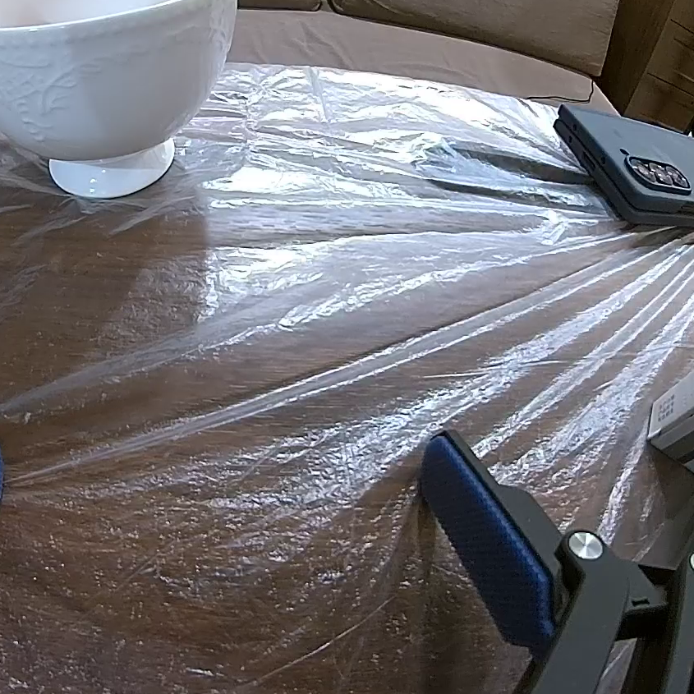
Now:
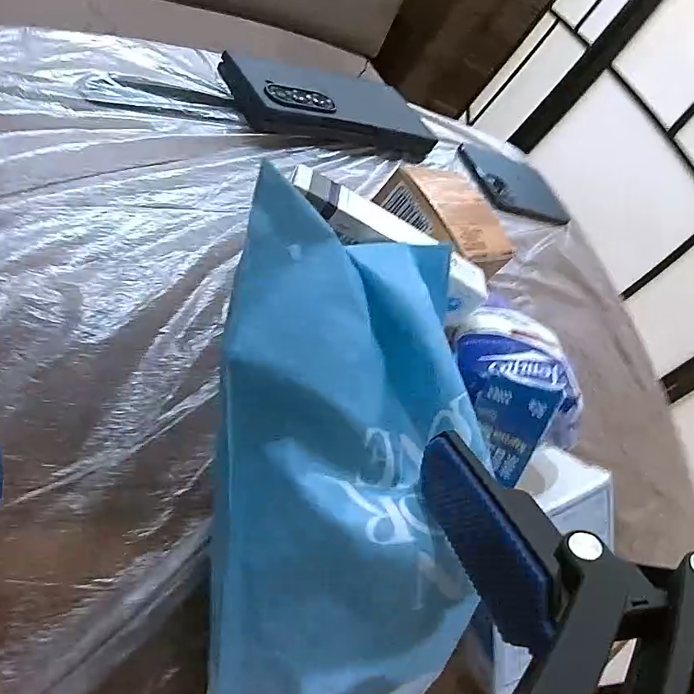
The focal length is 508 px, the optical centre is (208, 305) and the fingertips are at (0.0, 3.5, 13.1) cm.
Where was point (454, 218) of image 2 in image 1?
out of view
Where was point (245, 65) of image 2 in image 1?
[591, 128]
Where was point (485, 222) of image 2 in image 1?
out of view
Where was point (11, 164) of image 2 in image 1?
[368, 299]
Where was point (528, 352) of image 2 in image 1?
out of view
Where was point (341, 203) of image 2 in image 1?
out of view
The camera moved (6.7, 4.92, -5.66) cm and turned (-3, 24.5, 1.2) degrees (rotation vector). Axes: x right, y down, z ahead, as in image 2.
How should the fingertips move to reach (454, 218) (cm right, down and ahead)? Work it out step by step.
In image 1: out of view, so can't triangulate
Depth by eye ≈ 20.4 cm
Right of the camera ≈ 10.9 cm
Down from the camera ≈ -3.9 cm
Offset = (right, down, depth) − fingertips = (10.9, -3.9, 20.4) − (0.0, 3.5, 13.1) = (10.9, -7.4, 7.3) cm
If I closed now, would that point be between the fingertips? no
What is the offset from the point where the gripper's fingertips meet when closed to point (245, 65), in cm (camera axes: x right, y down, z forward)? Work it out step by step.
In image 1: (591, 128)
Lens distortion: too large to triangulate
Depth by eye ≈ 27.3 cm
Right of the camera ≈ 2.2 cm
Down from the camera ≈ -14.0 cm
Offset = (right, down, depth) − fingertips = (2.2, -14.0, 27.3) − (0.0, 3.5, 13.1) = (2.2, -17.5, 14.2) cm
If I closed now, would that point be between the fingertips? no
